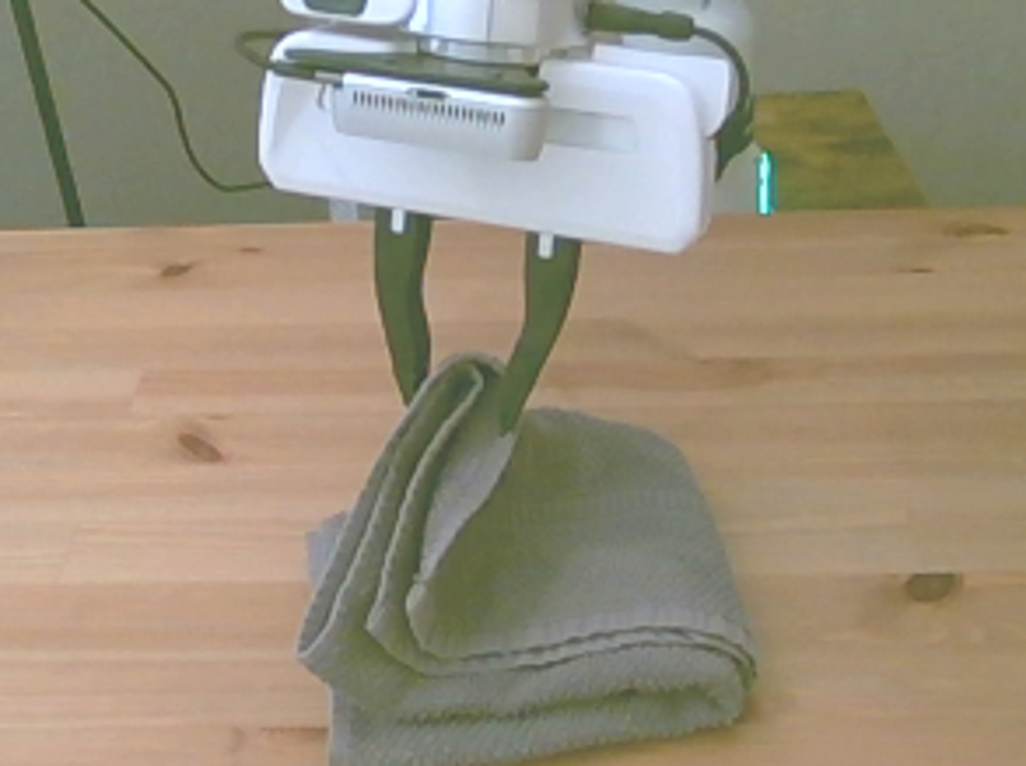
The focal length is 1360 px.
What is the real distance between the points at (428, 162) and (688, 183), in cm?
11.2
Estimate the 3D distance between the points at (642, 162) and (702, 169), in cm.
2.8
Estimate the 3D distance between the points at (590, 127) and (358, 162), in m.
0.105
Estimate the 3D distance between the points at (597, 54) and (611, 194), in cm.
5.7
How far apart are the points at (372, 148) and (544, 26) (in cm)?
9.8
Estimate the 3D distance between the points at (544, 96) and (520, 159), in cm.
2.8
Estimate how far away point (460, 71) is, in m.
0.552
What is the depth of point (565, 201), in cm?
56.7
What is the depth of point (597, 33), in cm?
55.7
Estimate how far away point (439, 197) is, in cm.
58.6
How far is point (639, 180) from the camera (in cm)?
55.4
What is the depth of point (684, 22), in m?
0.543
